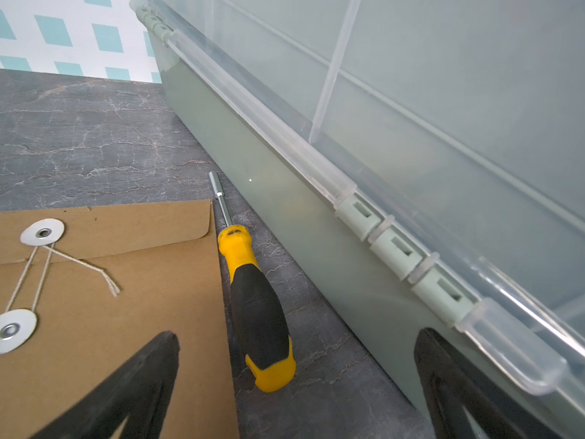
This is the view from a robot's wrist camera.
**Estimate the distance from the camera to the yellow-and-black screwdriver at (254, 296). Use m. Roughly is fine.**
I'd say 0.16 m.

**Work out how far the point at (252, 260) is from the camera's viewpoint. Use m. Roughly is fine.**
It's 0.19 m away.

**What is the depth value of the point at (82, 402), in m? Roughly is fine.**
0.07 m from the camera.

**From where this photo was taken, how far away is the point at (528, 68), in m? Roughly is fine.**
I'd say 0.08 m.

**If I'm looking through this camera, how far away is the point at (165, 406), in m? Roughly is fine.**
0.09 m or so.

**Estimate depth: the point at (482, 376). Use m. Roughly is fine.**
0.07 m, roughly.

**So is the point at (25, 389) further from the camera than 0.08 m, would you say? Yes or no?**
Yes

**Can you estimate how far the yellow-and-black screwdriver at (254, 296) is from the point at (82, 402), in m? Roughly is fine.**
0.10 m

